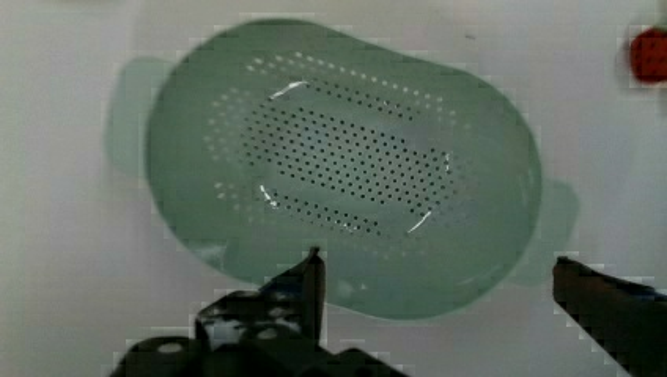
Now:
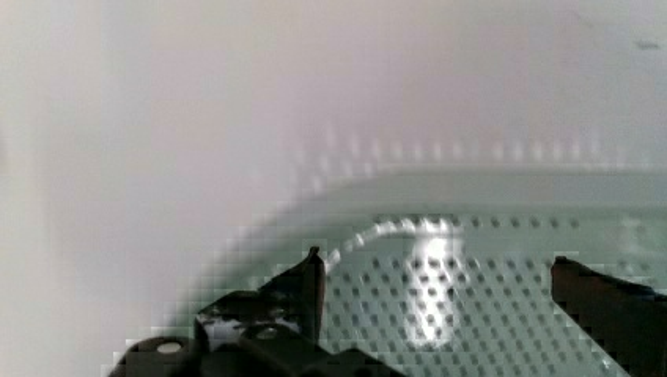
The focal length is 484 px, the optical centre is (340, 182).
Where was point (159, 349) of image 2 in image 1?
on the gripper
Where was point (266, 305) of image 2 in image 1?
on the gripper
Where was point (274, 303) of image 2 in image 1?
on the gripper
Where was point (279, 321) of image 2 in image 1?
on the gripper
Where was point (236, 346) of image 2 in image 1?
on the gripper
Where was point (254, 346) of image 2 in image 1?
on the gripper
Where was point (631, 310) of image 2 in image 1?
on the gripper
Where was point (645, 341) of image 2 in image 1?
on the gripper
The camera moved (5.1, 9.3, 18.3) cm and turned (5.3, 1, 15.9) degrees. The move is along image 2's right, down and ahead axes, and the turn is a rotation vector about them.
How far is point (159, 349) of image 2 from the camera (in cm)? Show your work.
In image 1: it moves with the camera, so can't triangulate
Depth ≈ 9.4 cm
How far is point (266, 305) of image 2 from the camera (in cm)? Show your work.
In image 1: it moves with the camera, so can't triangulate
Depth ≈ 11.7 cm
